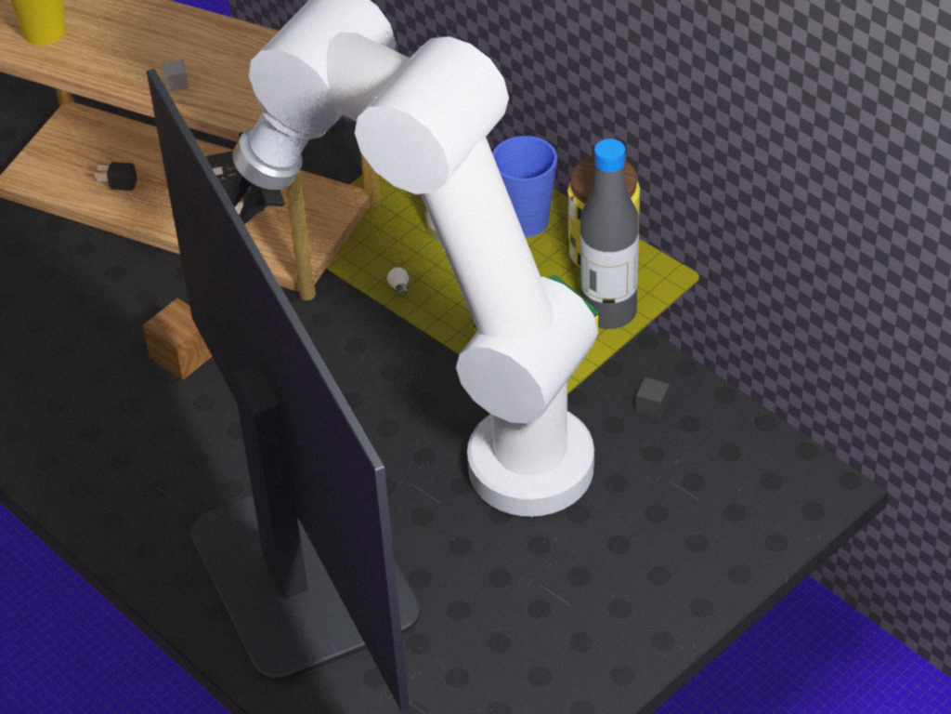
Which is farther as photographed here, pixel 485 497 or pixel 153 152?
pixel 153 152

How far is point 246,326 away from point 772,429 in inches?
23.46

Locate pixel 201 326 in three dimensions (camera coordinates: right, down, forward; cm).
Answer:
(-27.2, -3.0, 231.4)

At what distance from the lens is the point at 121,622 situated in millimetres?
3216

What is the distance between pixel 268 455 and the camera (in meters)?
2.090

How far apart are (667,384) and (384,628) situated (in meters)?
0.545

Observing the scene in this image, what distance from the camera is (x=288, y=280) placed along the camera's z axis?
253.0 cm

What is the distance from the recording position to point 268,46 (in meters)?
2.129

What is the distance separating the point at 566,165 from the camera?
3.108 m

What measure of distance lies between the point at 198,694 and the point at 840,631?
0.873 m

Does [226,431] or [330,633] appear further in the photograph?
[226,431]

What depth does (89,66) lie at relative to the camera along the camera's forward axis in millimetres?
2471

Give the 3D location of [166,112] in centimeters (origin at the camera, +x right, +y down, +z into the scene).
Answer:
(-27.7, -22.0, 209.0)

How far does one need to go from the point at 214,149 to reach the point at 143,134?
9.0cm

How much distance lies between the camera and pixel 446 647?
2.210 metres

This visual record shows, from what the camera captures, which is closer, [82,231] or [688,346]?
[82,231]

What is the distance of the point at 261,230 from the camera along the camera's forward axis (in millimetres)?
2582
